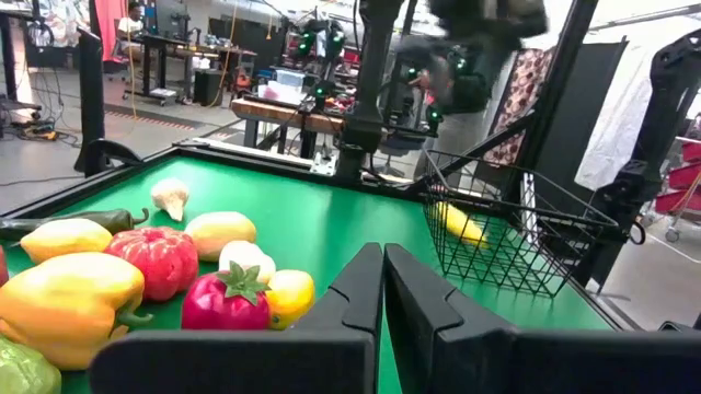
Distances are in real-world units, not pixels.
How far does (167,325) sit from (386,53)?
23.60 inches

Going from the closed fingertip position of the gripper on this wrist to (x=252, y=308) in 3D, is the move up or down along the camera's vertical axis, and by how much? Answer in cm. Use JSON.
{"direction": "down", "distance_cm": 6.6}

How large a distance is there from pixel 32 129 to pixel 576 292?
4288 millimetres

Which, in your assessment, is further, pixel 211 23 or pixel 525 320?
pixel 211 23

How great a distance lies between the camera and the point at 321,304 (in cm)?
6.7

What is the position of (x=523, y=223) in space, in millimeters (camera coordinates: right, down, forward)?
(345, 48, 717)

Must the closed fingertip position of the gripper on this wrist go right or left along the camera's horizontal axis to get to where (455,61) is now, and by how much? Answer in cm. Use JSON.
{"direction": "right", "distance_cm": 11.3}

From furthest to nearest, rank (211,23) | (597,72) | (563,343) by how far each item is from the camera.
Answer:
(211,23)
(597,72)
(563,343)

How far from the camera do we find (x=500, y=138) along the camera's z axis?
0.733m

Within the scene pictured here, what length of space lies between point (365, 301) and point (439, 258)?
486 mm

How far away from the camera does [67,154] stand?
2887 mm

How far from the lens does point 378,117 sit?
71.3 centimetres

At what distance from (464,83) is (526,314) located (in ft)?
0.973

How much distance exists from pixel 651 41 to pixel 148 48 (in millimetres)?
5477

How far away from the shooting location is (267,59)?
519.1 cm

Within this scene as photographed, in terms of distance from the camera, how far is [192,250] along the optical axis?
360 mm

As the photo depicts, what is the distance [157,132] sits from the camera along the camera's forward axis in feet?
12.470

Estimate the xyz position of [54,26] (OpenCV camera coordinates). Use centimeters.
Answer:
(-310.0, -180.1, 364.4)

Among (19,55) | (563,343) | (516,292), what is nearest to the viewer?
(563,343)

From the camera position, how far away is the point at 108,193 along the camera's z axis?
0.525 meters

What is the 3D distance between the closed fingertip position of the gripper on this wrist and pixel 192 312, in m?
0.217

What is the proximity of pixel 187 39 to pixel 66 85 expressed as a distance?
1634 millimetres

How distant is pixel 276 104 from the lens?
1866 millimetres

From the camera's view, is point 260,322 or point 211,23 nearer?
point 260,322

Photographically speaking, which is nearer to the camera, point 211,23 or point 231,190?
point 231,190

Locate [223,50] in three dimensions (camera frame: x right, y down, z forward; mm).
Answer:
(-1848, -2141, 5050)

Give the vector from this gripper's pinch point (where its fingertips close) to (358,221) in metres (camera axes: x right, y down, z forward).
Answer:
(0.000, 0.018, 0.504)
